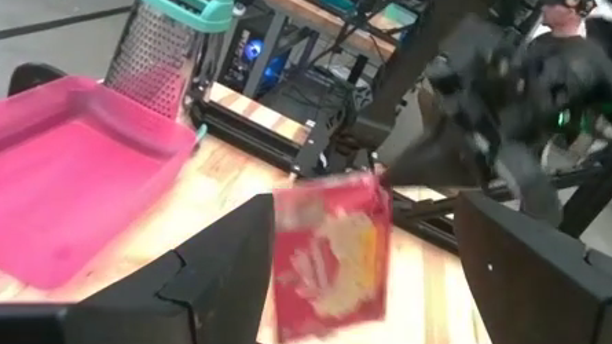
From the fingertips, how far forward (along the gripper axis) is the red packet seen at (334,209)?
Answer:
About 20.6 centimetres.
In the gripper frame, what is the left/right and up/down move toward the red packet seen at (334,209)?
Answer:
0.7 centimetres to the left, 11.7 centimetres down.
